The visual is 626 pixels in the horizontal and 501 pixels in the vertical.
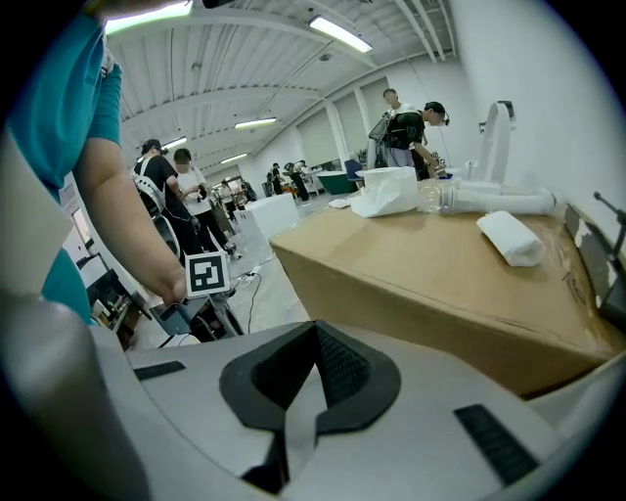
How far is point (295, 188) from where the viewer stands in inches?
167.84

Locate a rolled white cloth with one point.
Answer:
[511, 238]

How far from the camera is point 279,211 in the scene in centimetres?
228.0

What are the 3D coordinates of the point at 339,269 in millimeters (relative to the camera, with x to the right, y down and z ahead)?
(32, 25, 198)

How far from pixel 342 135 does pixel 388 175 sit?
4.463 meters

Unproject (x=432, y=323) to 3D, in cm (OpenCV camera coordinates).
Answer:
(11.6, 7.2, 11.6)

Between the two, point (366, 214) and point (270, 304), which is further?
point (270, 304)

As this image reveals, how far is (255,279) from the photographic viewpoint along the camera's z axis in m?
1.444

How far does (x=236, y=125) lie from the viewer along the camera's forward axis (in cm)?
269.6

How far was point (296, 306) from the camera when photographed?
1.018 m

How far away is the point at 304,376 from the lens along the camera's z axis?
88mm

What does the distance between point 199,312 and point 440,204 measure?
504 millimetres

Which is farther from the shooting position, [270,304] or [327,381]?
[270,304]

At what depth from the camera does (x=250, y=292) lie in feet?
4.218

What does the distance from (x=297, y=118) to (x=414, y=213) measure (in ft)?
17.920

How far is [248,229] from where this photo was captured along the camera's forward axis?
8.096 ft

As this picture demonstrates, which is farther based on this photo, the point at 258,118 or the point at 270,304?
the point at 258,118

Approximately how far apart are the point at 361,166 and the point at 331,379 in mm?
3519

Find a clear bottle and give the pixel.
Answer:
[489, 201]
